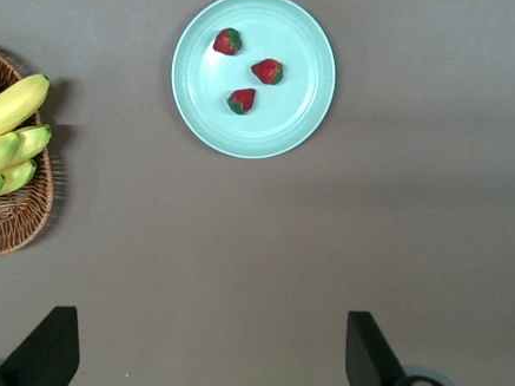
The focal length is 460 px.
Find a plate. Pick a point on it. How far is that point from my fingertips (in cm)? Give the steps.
Where the fingertips would meet: at (213, 337), depth: about 16.4 cm
Plate: at (276, 28), depth: about 55.9 cm
Forward = object depth - fingertip depth = 55.9 - 16.4 = 39.5 cm
Right of the fingertips: about 5.3 cm
Down from the fingertips: about -22.8 cm
Distance = sqrt(forward^2 + right^2 + down^2) = sqrt(39.5^2 + 5.3^2 + (-22.8)^2) = 45.9 cm
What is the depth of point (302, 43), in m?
0.560
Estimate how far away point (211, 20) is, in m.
0.553
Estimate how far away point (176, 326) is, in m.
0.657
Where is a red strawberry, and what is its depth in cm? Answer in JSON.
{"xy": [229, 44], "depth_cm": 53.7}
